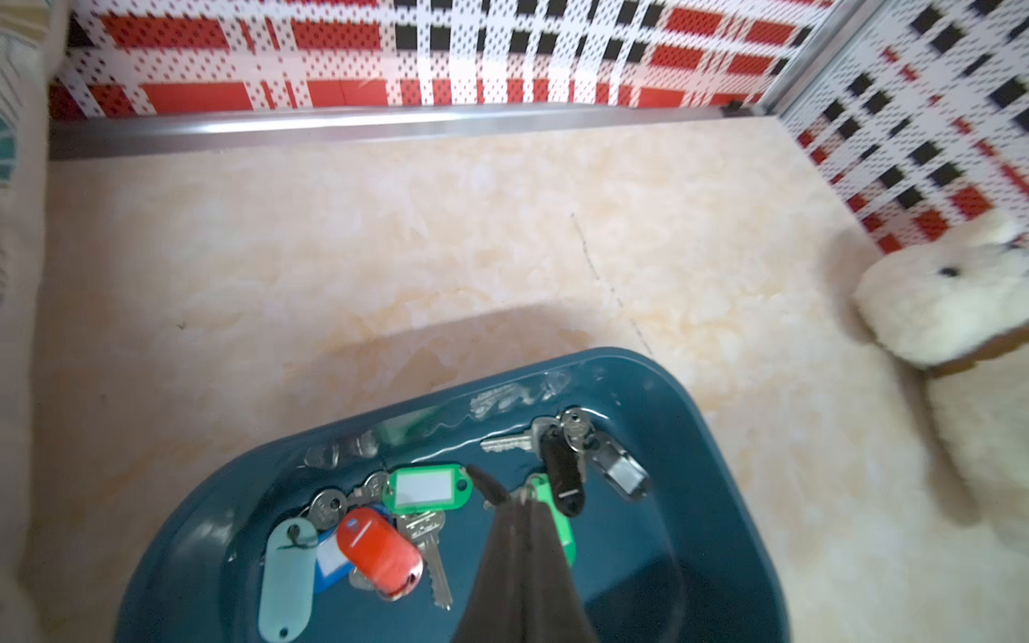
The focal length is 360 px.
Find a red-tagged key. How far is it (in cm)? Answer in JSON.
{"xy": [380, 552], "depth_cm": 18.3}
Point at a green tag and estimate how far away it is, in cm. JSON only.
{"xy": [434, 487], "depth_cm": 20.5}
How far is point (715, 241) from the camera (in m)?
0.355
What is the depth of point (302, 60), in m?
0.311
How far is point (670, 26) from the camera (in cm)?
39.5
